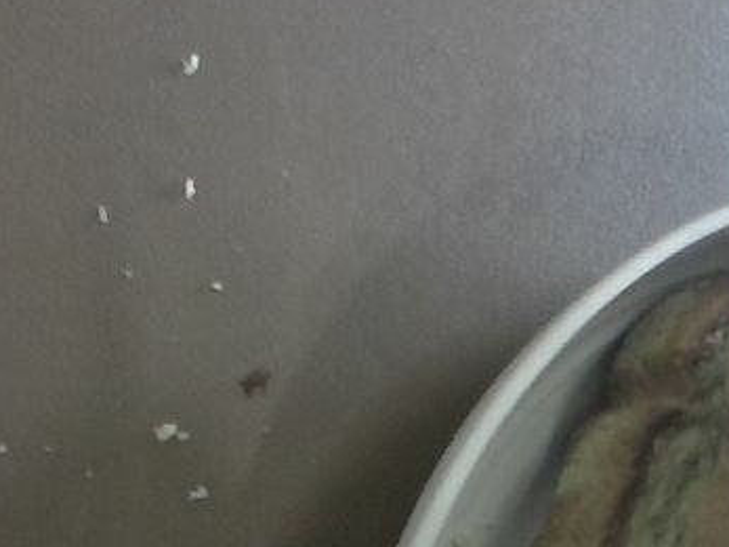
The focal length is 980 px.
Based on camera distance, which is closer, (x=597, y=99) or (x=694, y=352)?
(x=694, y=352)

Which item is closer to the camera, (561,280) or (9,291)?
(9,291)

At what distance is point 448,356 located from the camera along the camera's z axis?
17.0cm

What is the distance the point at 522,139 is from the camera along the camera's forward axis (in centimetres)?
17.8

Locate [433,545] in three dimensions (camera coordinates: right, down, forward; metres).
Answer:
(0.011, 0.044, 0.157)

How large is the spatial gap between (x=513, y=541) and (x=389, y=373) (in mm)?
36

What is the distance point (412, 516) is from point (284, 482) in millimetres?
22

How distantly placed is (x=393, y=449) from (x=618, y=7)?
0.092 m

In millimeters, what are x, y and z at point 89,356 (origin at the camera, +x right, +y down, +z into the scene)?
(-41, 12, 144)

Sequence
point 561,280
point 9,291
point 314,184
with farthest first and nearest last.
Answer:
1. point 561,280
2. point 314,184
3. point 9,291

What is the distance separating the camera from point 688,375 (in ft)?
0.518

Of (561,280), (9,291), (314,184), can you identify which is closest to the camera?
(9,291)

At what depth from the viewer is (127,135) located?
0.484ft

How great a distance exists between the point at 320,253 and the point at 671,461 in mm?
64

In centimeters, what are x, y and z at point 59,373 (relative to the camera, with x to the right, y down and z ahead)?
(-4.5, 1.5, 14.2)

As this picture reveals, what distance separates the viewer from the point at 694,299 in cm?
16.5

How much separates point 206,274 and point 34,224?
0.027 m

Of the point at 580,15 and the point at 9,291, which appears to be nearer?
the point at 9,291

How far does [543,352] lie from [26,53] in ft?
0.302

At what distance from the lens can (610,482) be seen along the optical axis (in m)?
0.158

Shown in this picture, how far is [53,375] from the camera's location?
0.141 metres

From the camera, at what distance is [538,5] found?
0.591 ft

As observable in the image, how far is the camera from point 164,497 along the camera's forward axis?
0.485 ft
